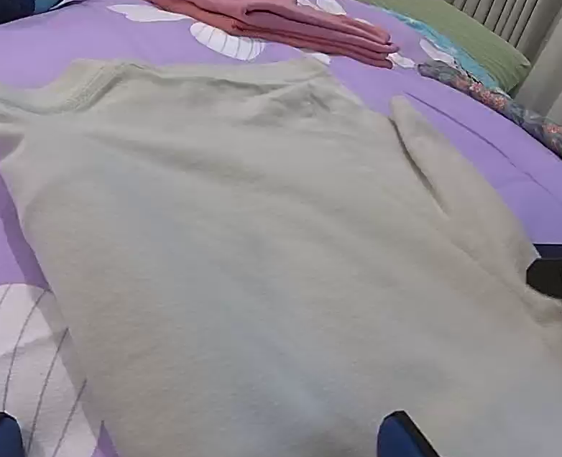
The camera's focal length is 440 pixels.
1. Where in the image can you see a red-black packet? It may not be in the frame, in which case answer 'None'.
None
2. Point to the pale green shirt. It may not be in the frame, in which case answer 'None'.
<265, 288>
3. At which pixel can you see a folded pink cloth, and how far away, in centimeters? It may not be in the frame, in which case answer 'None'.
<265, 16>, 33.3 centimeters
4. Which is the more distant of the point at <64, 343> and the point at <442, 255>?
The point at <442, 255> is further.
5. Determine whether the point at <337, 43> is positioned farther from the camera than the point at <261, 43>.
Yes.
